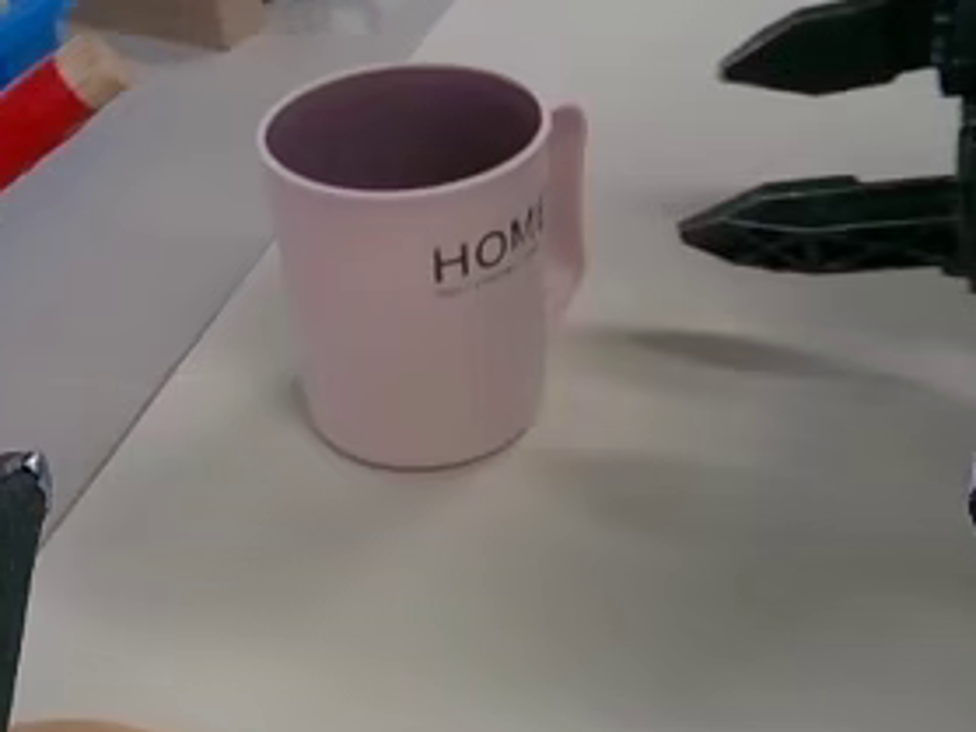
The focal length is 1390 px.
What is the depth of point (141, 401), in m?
0.461
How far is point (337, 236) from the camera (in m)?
0.363
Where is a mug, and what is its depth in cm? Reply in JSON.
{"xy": [379, 236], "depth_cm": 35.8}
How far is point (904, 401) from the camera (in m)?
0.414
